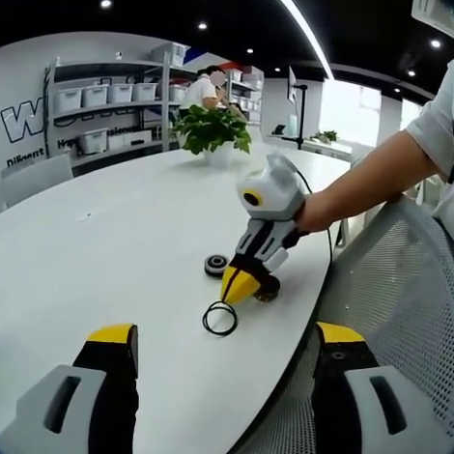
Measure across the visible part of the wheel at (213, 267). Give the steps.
Physical span ≈ 3.9 cm
Opposite edges: (210, 276), (219, 254)
Span in the image = sqrt((219 - 210)^2 + (276 - 254)^2) = 24 px
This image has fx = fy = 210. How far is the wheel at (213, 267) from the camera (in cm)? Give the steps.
Distance = focal length * physical span / span in the image = 210 * 3.9 / 24 = 34.1 cm
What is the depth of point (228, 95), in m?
2.987
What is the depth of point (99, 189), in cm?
66.8
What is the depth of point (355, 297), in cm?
25.7
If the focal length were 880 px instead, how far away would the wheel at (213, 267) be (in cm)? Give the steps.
Distance = focal length * physical span / span in the image = 880 * 3.9 / 24 = 143.0 cm
